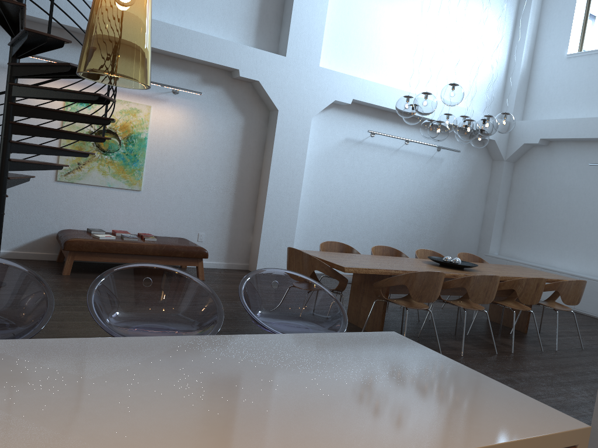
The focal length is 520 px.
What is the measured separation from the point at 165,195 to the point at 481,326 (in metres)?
4.69

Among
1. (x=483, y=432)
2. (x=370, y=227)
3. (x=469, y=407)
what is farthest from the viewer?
(x=370, y=227)

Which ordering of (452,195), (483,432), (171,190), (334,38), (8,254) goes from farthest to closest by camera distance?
(452,195) → (334,38) → (171,190) → (8,254) → (483,432)

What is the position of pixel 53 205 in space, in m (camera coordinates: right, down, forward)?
(-3.23, -0.24, 6.82)

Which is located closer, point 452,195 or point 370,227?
point 370,227

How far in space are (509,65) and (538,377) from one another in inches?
305

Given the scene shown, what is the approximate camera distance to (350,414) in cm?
137

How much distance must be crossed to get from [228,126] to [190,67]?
1.00 metres

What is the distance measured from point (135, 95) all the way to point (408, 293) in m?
4.51

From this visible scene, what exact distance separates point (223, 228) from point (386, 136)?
11.3 feet

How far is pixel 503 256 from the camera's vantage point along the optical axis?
34.6 ft

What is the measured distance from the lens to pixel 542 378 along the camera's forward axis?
480 cm

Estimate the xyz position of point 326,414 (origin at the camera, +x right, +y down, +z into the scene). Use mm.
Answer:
(72, 495, 1345)

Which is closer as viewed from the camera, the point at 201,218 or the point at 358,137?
the point at 201,218

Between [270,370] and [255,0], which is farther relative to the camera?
[255,0]

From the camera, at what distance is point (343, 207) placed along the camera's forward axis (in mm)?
9072

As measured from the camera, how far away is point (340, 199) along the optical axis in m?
9.02

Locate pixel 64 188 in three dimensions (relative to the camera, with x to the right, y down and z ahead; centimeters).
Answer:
(-310, -47, 685)

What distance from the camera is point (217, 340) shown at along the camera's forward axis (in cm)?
181

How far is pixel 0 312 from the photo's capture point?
75.3 inches

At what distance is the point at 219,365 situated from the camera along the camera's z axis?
158 centimetres

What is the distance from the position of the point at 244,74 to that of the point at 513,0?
20.6 ft

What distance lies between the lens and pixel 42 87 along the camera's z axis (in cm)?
502
